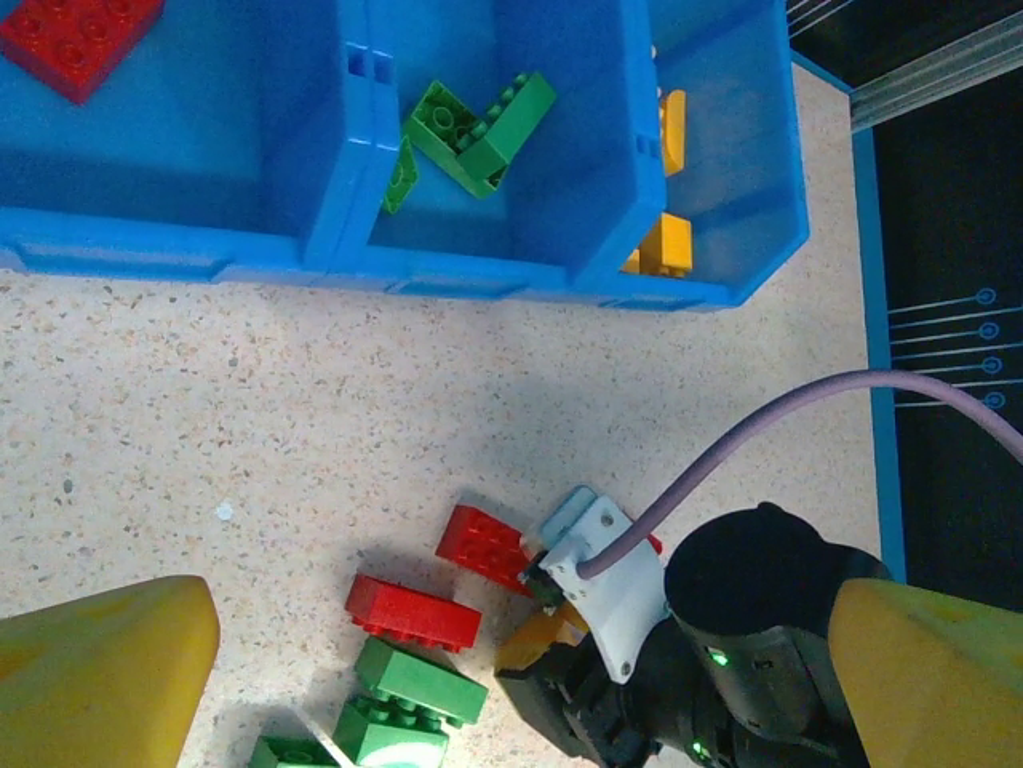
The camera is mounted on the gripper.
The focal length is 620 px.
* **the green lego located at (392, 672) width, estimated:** 0.8 in.
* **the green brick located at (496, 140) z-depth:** 13.1 in.
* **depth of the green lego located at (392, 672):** 11.9 in.
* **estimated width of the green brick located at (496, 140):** 1.0 in.
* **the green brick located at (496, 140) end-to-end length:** 2.8 in.
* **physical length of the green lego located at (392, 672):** 2.7 in.
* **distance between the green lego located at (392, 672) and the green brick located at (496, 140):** 10.9 in.
